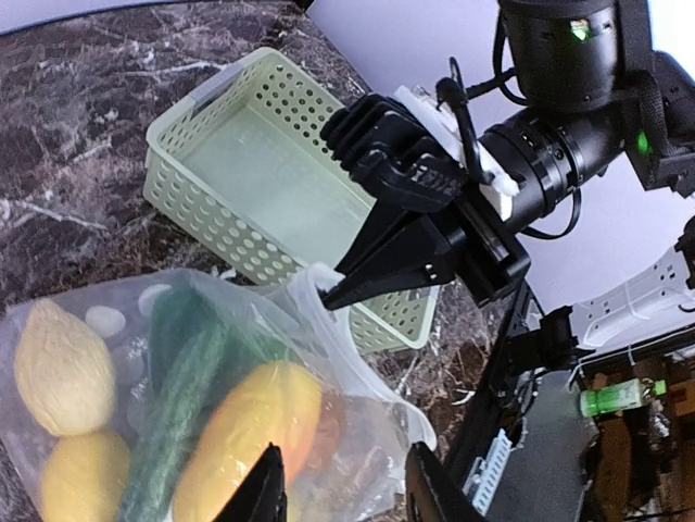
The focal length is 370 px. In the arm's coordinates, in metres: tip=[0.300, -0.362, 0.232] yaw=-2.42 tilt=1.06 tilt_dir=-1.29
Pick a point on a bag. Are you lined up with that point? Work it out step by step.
Bag: pixel (112, 415)
Spot straight below the gripper: (175, 441)
Offset right in the image ≈ -0.054 m
Offset up in the image ≈ 0.010 m
Image right, in the arm's axes = (cos(yaw), sin(yaw)) = (cos(-2.42), sin(-2.42)) = (-0.751, -0.661)
Image up, in the arm's axes = (-sin(yaw), cos(yaw)) = (0.661, -0.751)
Move = offset right * image right + offset up * image up = -0.054 * (-0.751, -0.661) + 0.010 * (0.661, -0.751) = (0.047, 0.028) m
Goal = tip + move = (0.300, -0.362) + (0.047, 0.028) = (0.347, -0.334) m
Length of the move = sqrt(0.047^2 + 0.028^2) = 0.055 m
Lined up (within 0.02 m)? 0.055 >= 0.02, so no
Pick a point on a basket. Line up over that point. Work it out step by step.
Basket: pixel (242, 171)
Spot straight below the gripper: (175, 441)
Offset right in the image ≈ 0.024 m
Offset up in the image ≈ 0.268 m
Image right, in the arm's axes = (cos(yaw), sin(yaw)) = (cos(-2.42), sin(-2.42)) = (-0.751, -0.661)
Image up, in the arm's axes = (-sin(yaw), cos(yaw)) = (0.661, -0.751)
Move = offset right * image right + offset up * image up = 0.024 * (-0.751, -0.661) + 0.268 * (0.661, -0.751) = (0.159, -0.217) m
Goal = tip + move = (0.300, -0.362) + (0.159, -0.217) = (0.459, -0.579) m
Length of the move = sqrt(0.159^2 + (-0.217)^2) = 0.269 m
Lined up before moving (within 0.02 m)? 0.269 >= 0.02, so no
